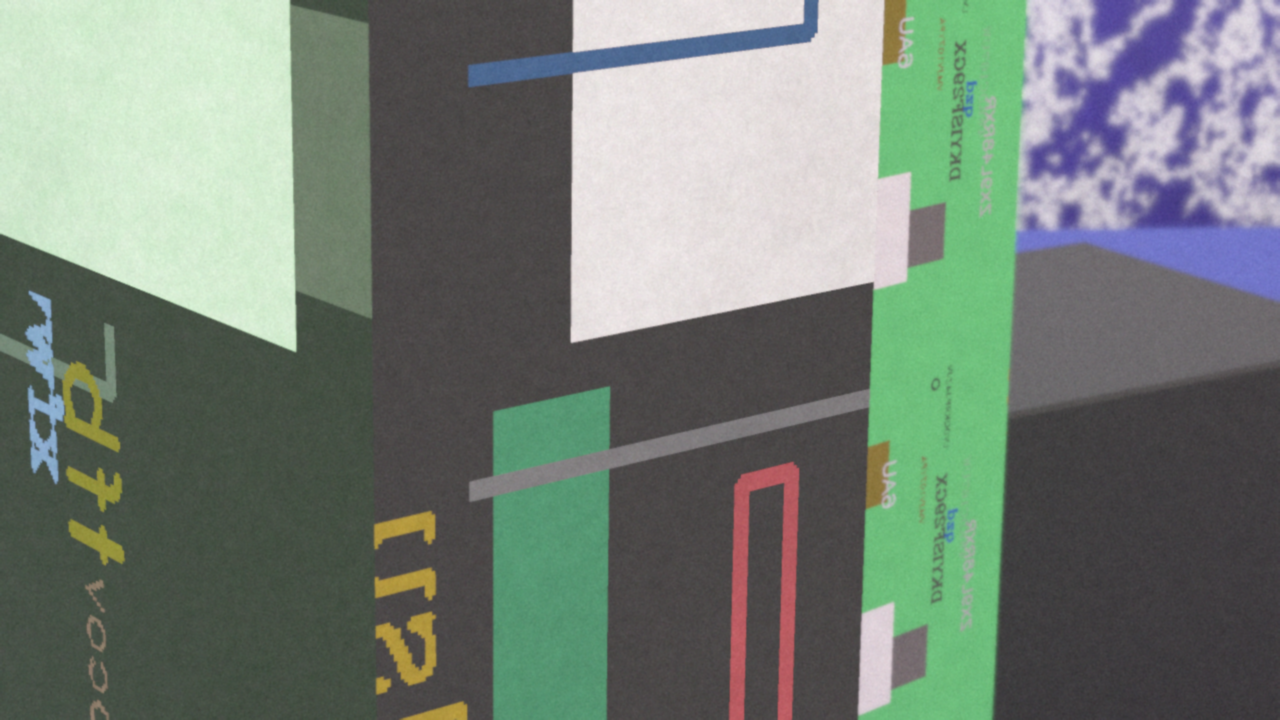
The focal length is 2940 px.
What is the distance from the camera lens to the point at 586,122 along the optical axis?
9.57 inches

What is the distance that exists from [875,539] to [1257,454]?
0.383 ft

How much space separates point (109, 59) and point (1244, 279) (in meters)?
0.59

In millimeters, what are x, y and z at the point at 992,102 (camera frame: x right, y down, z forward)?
(45, -33, 374)

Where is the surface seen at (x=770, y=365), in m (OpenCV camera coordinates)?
(0.012, 0.000, 0.263)

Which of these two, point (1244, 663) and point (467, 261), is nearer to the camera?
point (467, 261)

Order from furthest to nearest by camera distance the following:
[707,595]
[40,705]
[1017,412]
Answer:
1. [1017,412]
2. [40,705]
3. [707,595]

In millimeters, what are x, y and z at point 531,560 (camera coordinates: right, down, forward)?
(-9, 17, 250)

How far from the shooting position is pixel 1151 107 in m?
4.57

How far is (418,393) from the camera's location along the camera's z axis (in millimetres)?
238

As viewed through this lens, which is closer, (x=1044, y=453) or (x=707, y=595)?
(x=707, y=595)

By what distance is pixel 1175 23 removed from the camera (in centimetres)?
455.1

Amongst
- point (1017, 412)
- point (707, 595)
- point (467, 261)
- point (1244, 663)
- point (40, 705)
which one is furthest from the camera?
point (1244, 663)

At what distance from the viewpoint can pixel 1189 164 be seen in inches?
182.27

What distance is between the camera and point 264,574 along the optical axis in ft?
0.83

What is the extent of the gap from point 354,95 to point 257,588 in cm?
4.9

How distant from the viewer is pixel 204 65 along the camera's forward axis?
247 millimetres

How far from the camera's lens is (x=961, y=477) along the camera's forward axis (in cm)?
38.5

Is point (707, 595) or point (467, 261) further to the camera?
point (707, 595)

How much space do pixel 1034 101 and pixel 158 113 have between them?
4295mm

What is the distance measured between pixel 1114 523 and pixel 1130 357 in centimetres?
2.9

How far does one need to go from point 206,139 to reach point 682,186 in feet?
0.13

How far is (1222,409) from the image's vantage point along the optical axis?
0.46 meters
